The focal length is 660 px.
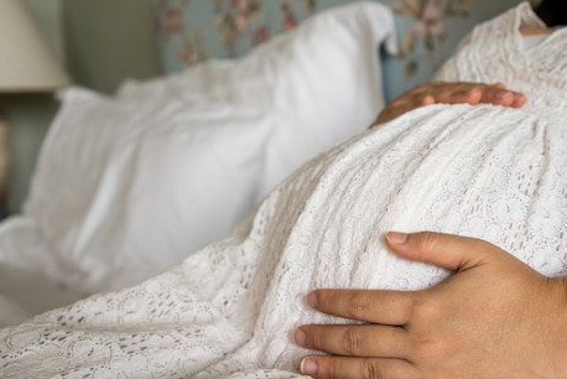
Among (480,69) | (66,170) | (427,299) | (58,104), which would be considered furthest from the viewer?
(58,104)

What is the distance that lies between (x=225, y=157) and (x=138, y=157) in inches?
8.2

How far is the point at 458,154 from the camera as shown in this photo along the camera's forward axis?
2.18 ft

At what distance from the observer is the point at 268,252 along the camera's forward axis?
28.8 inches

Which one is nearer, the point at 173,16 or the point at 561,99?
the point at 561,99

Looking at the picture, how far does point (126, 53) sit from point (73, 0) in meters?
0.51

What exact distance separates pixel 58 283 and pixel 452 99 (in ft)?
3.18

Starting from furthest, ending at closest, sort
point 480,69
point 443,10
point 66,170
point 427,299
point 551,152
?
point 66,170, point 443,10, point 480,69, point 551,152, point 427,299

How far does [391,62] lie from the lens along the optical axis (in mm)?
1323

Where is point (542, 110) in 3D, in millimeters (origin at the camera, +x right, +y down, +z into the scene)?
(302, -91, 751)

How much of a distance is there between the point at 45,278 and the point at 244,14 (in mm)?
797

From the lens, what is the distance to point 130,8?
2327mm

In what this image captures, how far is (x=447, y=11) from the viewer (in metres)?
1.19

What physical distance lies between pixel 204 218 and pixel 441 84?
21.9 inches

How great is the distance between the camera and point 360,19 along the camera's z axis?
1.27 metres

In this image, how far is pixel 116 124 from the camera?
4.98 ft

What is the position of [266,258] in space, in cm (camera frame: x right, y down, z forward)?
(-2, 8, 73)

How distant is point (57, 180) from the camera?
1654 mm

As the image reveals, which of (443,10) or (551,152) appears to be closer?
(551,152)

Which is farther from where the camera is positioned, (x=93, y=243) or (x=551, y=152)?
(x=93, y=243)

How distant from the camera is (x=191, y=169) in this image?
1.24 meters

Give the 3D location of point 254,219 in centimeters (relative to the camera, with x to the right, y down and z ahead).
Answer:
(-3, 4, 78)

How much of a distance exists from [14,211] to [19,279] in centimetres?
151
